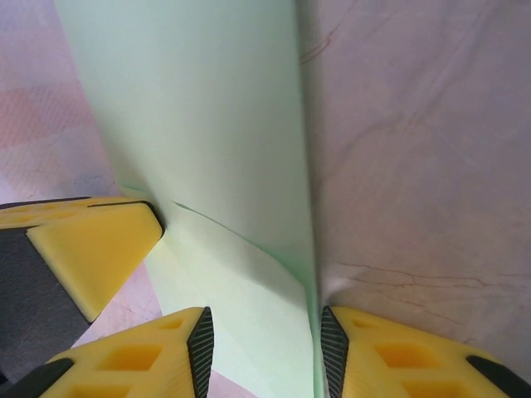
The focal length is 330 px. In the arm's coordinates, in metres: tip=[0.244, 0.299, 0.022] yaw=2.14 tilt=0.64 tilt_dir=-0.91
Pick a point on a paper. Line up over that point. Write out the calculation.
Paper: at (249, 274)
Going straight down, the gripper lands at: (289, 297)
Error right in the image ≈ -0.016 m
Error up in the image ≈ 0.002 m
Image right, in the arm's axes = (cos(yaw), sin(yaw)) = (cos(2.14), sin(2.14)) = (-0.539, 0.842)
Image up, in the arm's axes = (-sin(yaw), cos(yaw)) = (-0.842, -0.539)
Move = error right · image right + error up · image up = -0.016 · (-0.539, 0.842) + 0.002 · (-0.842, -0.539) = (0.007, -0.015) m
New position = tip + move = (0.244, 0.299) + (0.007, -0.015) = (0.251, 0.284) m
Length of the move = √(0.007² + (-0.015)²) = 0.017 m
Lined up to begin with (within 0.02 m)? 0.017 < 0.02, so yes
